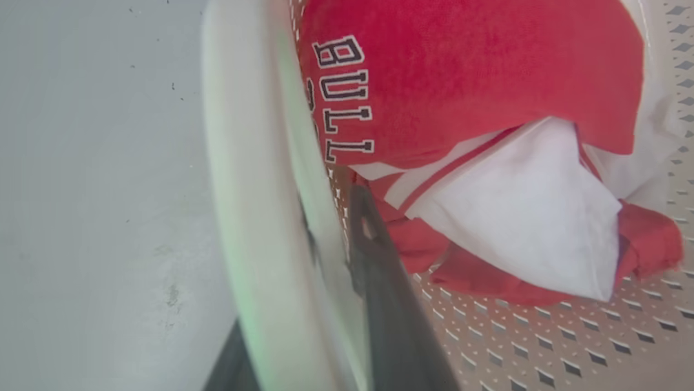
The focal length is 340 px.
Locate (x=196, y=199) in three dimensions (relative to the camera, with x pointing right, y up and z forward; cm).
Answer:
(-12.1, -0.3, 27.4)

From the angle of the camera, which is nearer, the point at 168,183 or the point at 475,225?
the point at 475,225

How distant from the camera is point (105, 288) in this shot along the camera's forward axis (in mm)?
282

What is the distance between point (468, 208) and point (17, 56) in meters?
0.332

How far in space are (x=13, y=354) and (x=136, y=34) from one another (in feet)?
0.913

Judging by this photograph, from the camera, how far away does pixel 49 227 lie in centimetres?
26.6

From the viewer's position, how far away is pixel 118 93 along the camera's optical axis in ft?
0.828

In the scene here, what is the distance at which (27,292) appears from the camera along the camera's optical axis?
0.895 feet

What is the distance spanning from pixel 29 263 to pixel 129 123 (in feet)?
0.473

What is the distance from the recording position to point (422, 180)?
0.155m

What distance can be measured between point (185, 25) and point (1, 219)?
21.5 centimetres

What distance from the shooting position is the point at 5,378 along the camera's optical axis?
262 mm

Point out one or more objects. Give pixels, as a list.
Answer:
- white handle [240, 143]

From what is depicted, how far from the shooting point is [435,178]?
15.5 centimetres

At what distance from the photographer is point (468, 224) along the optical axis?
0.158 m

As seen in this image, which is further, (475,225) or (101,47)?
(101,47)

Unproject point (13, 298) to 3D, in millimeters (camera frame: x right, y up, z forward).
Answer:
(-276, -87, 272)

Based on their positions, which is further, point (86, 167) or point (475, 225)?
point (86, 167)
